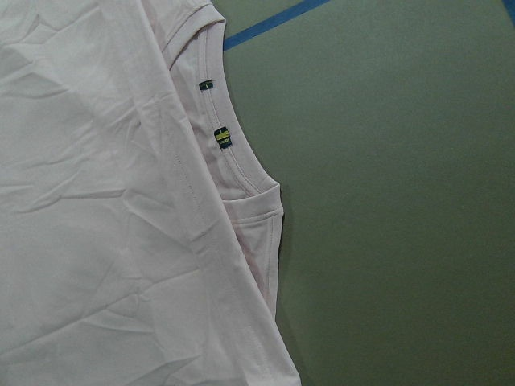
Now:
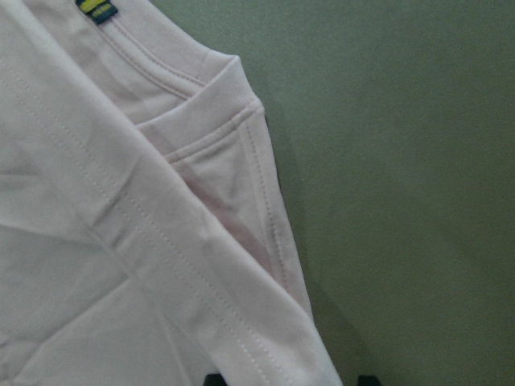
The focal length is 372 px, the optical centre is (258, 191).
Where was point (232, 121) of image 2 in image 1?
[266, 214]
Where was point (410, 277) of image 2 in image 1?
[326, 320]
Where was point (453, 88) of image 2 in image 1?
[380, 235]
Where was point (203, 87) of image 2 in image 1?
[258, 193]
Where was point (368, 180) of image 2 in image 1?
[322, 266]
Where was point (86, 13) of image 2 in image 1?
[217, 140]
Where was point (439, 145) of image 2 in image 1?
[363, 262]
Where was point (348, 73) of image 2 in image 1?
[329, 210]
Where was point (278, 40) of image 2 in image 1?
[301, 182]
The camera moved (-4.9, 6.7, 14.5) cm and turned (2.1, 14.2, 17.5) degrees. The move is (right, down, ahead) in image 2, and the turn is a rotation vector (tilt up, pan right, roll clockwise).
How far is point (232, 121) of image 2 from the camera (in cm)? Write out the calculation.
Same point in image 1: (266, 214)
Lens distortion: small
Without the rotation = (266, 214) rotated by (-2.1, -14.2, -17.5) degrees = (183, 239)
Shift in y = 239 - 121 = 118 px
Pixels from centre = 239 - 191 = 48 px
Depth = (focal length * move down - pixels from centre * move ahead) / shift = (372 * 6.7 - 48 * 14.5) / 118 = (2492.4 - 696) / 118 = 1796.4 / 118 = 15.2 cm
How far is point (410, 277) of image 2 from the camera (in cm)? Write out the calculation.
Same point in image 1: (326, 320)
Lens distortion: small
Without the rotation = (326, 320) rotated by (-2.1, -14.2, -17.5) degrees = (272, 319)
Shift in x = 272 - 410 = -138 px
Pixels from centre = 272 - 258 = 14 px
Depth = (focal length * move right - pixels from centre * move ahead) / shift = (372 * (-4.9) - 14 * 14.5) / (-138) = (-1822.8 - 203) / (-138) = -2025.8 / (-138) = 14.7 cm
